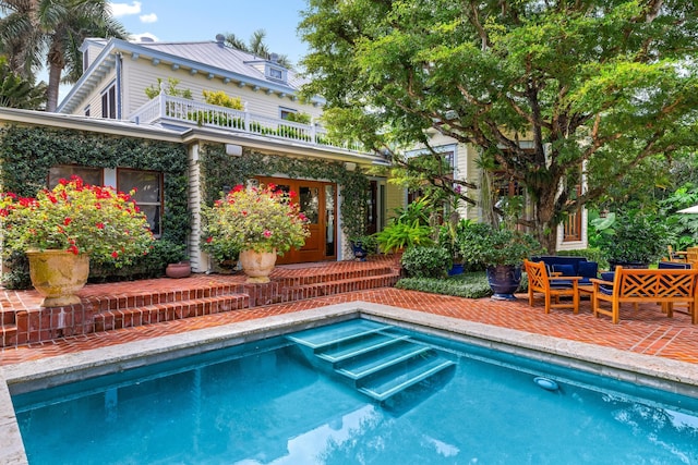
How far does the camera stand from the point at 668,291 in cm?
551

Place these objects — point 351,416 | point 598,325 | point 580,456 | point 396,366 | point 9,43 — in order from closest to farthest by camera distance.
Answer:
point 580,456 → point 351,416 → point 396,366 → point 598,325 → point 9,43

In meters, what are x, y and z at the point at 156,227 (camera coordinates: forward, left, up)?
(8.66, 4.27, 0.12)

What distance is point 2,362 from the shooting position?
4031 millimetres

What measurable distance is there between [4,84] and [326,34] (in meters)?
16.8

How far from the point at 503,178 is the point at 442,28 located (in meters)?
5.43

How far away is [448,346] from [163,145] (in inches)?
282

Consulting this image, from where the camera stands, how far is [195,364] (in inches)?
177

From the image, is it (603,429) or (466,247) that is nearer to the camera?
(603,429)

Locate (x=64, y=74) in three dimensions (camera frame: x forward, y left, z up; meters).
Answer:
(22.36, 16.27, 9.06)

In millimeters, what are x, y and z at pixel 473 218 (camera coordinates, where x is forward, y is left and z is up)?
(12531, -4008, 455)

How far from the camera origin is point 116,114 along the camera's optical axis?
1291 cm

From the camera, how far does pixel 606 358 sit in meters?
3.92

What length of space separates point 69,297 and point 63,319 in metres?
0.32

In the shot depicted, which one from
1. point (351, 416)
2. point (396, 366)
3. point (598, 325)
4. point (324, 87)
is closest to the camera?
point (351, 416)

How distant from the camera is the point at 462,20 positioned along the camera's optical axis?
7.64 meters

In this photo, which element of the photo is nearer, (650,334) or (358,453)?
(358,453)

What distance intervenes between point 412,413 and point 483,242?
434 cm

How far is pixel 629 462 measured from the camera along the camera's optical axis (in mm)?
2807

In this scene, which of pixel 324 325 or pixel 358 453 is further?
pixel 324 325

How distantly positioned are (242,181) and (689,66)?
8.72m

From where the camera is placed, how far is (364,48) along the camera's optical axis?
283 inches

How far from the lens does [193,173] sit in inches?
342
